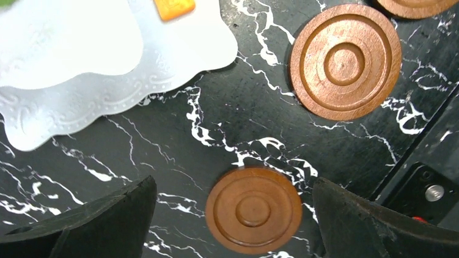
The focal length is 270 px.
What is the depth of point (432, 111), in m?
0.28
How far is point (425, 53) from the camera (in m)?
0.27
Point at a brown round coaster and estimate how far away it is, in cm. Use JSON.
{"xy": [346, 53], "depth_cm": 25.9}
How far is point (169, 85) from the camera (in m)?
0.25
